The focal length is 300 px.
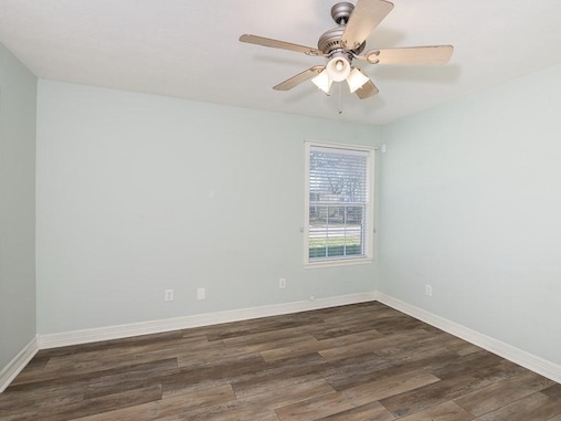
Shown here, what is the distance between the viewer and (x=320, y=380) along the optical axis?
242cm

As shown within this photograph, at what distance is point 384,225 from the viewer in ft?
14.0

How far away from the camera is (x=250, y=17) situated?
187 cm

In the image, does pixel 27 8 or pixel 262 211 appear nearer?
pixel 27 8

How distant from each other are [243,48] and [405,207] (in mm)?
2793

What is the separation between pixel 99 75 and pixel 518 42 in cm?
341

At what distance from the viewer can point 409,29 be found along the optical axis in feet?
6.30

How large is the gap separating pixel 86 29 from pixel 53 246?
203cm

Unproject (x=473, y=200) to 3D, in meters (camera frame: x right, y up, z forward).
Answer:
(2.00, 0.10, 3.01)

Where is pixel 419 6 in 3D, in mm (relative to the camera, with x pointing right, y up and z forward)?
(809, 1187, 1694)

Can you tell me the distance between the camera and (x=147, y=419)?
6.71ft

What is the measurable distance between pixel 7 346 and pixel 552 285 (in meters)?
4.34

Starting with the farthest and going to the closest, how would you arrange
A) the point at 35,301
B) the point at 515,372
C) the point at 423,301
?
the point at 423,301 > the point at 35,301 > the point at 515,372

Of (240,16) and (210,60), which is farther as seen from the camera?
(210,60)

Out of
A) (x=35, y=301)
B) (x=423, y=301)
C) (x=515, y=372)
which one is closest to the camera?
(x=515, y=372)

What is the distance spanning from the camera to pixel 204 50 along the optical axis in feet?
7.59

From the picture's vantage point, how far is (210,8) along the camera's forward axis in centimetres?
180

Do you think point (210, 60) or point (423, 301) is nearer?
point (210, 60)

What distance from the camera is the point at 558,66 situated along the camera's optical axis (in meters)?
2.29

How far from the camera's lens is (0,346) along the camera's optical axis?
93.9 inches

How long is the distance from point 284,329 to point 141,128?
266cm

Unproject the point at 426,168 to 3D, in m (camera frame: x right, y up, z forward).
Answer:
(1.79, 0.51, 3.58)

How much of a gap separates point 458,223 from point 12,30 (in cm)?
411
